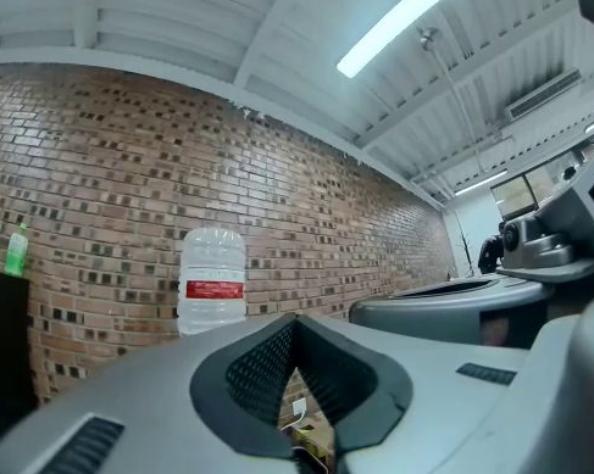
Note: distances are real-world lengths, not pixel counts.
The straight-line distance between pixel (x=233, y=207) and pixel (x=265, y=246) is 29.3 centimetres.
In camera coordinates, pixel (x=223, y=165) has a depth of 108.0 centimetres.
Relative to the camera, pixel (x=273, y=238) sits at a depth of 111.4 centimetres.
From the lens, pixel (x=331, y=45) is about 102.6 centimetres away.
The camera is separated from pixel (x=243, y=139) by 124.6 centimetres.
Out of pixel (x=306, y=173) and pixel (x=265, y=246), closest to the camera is pixel (x=265, y=246).
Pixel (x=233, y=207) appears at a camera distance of 102.8 centimetres.
